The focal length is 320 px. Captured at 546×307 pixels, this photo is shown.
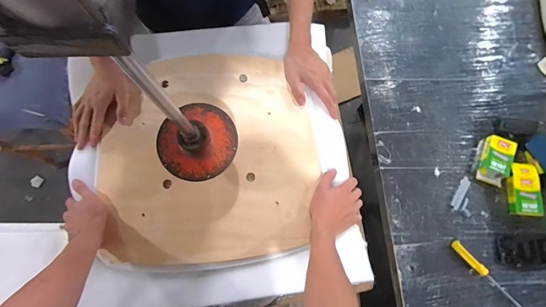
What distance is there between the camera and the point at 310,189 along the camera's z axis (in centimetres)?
65.7

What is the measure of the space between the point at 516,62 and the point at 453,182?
489mm

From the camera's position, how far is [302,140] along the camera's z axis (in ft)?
2.240

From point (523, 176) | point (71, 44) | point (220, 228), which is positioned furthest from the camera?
point (523, 176)

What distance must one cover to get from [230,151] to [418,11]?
93.9cm

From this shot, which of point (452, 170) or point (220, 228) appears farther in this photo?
point (452, 170)

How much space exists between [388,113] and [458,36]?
390 millimetres

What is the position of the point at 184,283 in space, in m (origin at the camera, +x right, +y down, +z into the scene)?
(-0.173, 0.255, 0.620)

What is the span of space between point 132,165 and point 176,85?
0.641 ft

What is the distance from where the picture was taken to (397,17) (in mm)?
1106

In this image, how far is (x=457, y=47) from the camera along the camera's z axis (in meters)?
1.083

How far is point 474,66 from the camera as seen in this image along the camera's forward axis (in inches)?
42.05

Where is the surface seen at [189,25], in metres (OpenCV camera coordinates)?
(-0.207, -0.316, 0.782)

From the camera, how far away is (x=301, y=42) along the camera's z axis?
0.673 meters

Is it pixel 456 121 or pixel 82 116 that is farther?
pixel 456 121

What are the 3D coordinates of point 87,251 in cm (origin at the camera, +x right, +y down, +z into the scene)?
(-30.8, 16.3, 52.5)

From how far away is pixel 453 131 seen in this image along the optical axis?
40.47 inches

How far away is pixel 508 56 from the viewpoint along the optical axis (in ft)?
3.552

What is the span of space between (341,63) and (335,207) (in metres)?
1.409

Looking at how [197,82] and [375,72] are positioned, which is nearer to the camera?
[197,82]

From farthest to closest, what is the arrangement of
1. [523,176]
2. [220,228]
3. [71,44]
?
[523,176] → [220,228] → [71,44]

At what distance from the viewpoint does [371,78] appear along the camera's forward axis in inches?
41.56

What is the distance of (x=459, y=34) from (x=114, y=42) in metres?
1.209
